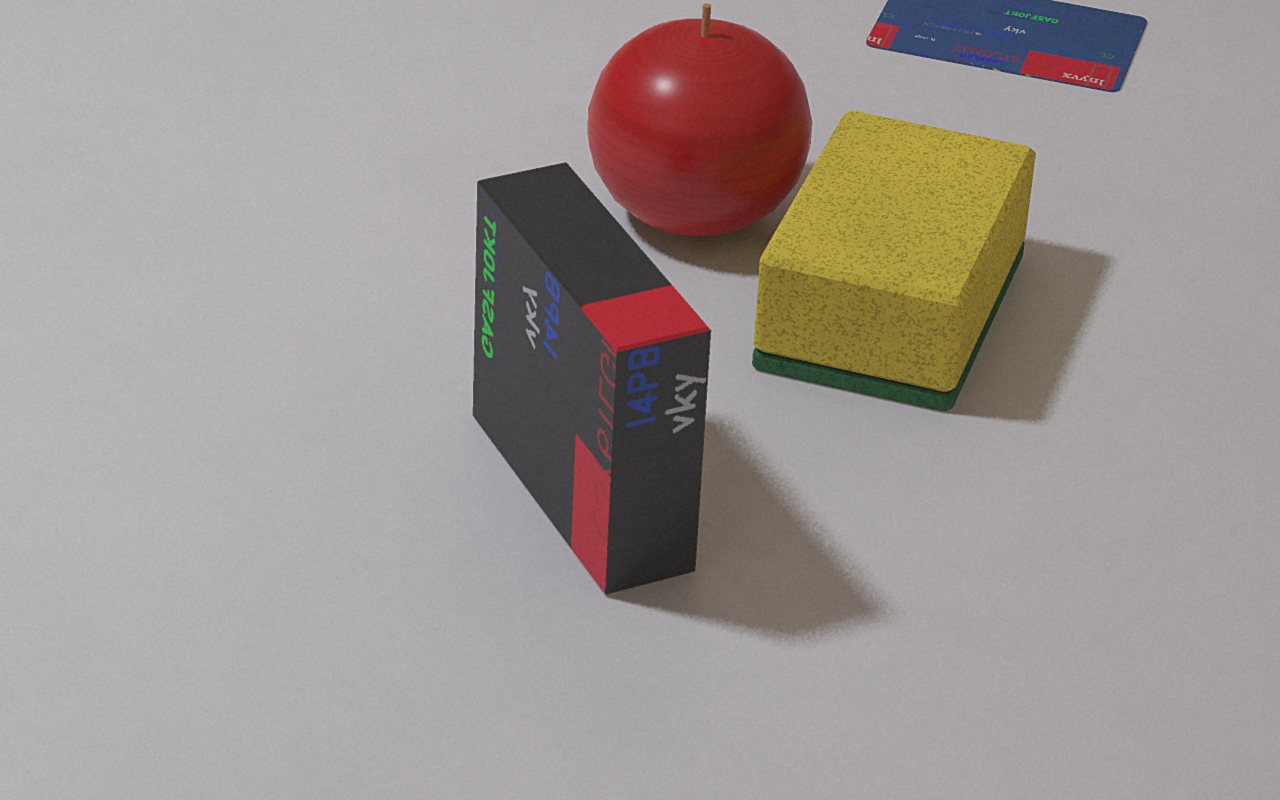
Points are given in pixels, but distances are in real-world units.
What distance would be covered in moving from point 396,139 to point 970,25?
0.207m

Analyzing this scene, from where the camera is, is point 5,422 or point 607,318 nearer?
point 607,318

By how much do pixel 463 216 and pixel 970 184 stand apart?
157 millimetres

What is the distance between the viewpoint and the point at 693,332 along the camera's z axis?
870 millimetres

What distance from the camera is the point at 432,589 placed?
0.905 meters

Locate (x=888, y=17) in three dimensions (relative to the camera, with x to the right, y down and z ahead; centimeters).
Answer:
(8.4, -12.9, 117.1)

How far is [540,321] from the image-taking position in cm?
90.5

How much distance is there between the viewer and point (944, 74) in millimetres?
1142

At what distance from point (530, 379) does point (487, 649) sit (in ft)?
0.256

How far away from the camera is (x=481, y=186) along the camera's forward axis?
92.3 centimetres

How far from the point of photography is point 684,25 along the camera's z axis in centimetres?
103.4

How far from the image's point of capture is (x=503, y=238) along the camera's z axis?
91.7 centimetres

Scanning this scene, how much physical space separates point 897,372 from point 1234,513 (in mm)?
102

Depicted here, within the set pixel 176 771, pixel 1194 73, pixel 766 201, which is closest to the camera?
pixel 176 771

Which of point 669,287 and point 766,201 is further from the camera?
point 766,201

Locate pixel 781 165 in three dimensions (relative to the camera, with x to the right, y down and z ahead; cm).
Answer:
(4.2, -6.9, 102.6)

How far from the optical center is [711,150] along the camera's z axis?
1.013 m

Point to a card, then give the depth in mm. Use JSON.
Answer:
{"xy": [1015, 38], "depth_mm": 1162}
